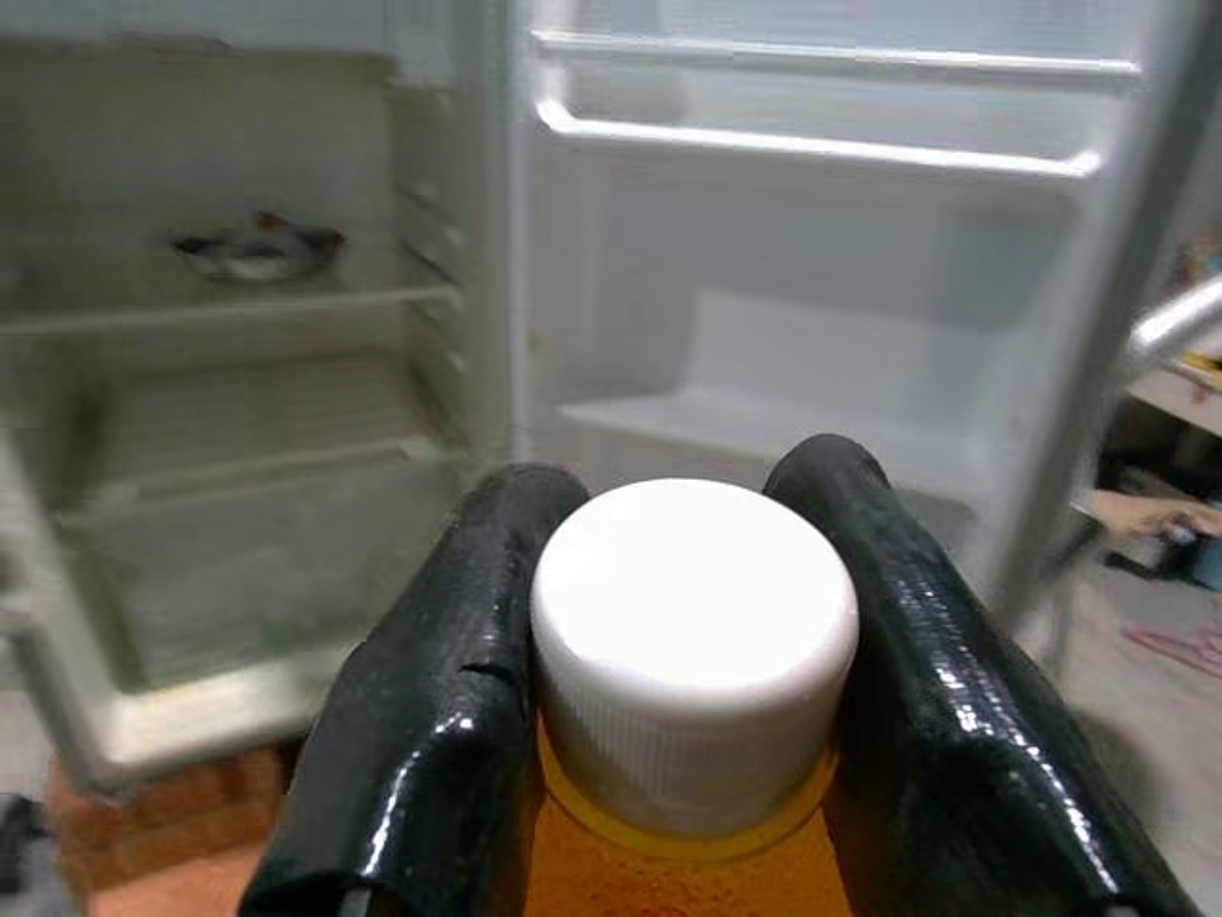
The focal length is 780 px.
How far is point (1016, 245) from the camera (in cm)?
46.4
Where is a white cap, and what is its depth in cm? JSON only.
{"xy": [694, 610], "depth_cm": 6.4}
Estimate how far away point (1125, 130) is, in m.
0.38
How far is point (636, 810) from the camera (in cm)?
6.7
